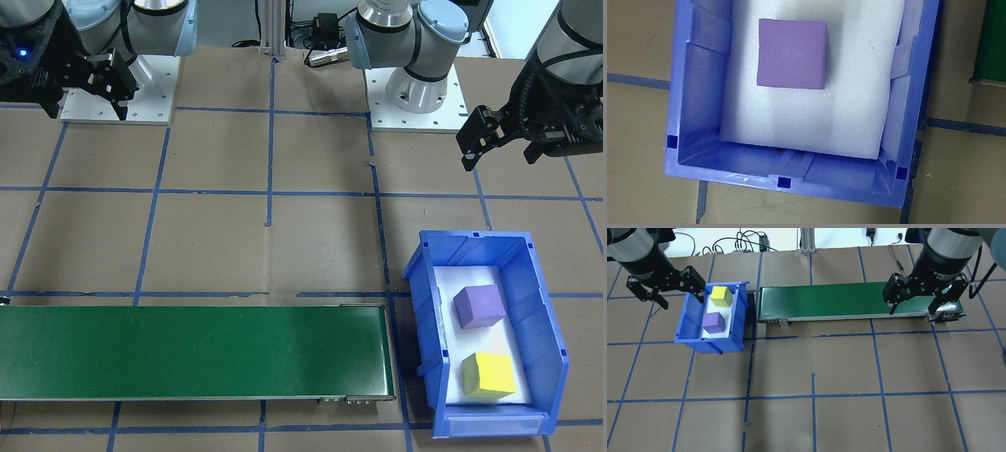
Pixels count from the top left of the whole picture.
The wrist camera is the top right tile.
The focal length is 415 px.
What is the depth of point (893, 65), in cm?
41.2
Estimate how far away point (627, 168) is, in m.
0.484
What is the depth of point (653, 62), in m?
0.461
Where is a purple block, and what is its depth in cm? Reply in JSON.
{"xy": [792, 53], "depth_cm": 36.8}
